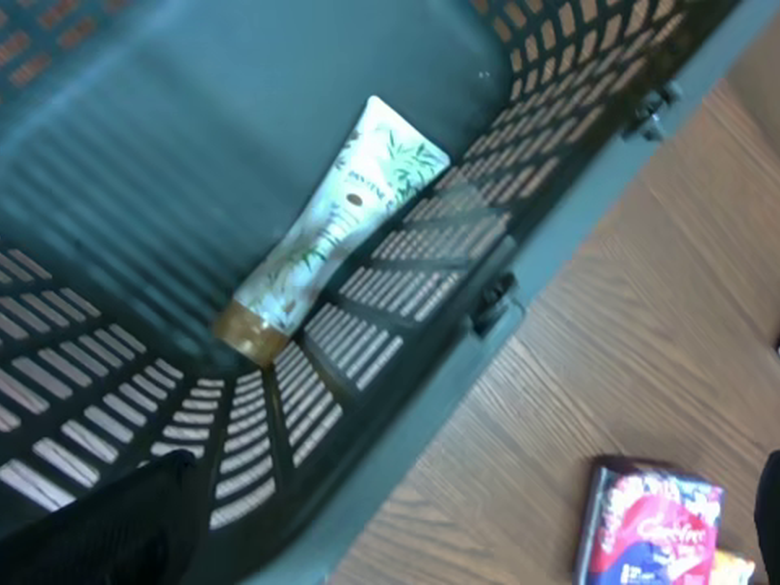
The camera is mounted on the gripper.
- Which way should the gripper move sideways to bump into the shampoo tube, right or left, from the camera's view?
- left
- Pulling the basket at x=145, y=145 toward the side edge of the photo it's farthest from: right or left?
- right
